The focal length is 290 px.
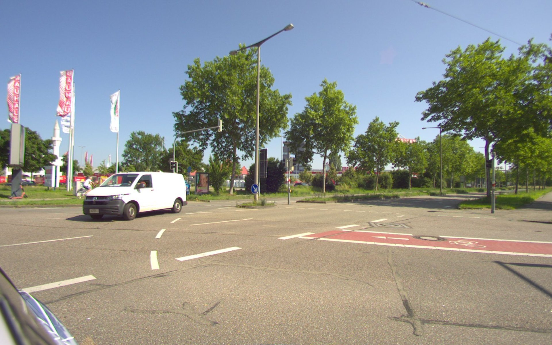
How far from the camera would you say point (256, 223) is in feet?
39.5

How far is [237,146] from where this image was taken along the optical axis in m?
26.4

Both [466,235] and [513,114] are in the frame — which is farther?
[513,114]

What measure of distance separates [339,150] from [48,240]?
3659cm

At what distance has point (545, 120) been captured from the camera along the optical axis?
1914 centimetres

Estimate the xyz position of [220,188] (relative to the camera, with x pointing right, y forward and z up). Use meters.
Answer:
(-6.46, 35.88, -2.03)

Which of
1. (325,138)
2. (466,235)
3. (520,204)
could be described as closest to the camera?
(466,235)

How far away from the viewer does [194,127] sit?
26274mm

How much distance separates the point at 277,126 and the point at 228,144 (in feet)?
19.8

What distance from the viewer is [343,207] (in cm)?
2004

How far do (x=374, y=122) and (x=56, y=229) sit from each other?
45.7m

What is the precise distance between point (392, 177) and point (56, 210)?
67444mm

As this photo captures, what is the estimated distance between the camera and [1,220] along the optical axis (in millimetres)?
11260

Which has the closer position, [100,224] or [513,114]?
[100,224]

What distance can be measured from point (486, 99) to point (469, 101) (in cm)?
200

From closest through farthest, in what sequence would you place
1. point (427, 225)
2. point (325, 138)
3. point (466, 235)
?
point (466, 235)
point (427, 225)
point (325, 138)

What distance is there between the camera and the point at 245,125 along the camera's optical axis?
2690 centimetres

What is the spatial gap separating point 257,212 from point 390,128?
37329 mm

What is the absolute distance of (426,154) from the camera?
188 ft

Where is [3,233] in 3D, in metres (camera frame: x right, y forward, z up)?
(-8.18, 8.73, -1.83)

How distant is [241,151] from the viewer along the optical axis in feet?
106

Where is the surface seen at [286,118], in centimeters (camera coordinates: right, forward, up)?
(130, 2487, 448)

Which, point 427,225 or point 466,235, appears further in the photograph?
point 427,225
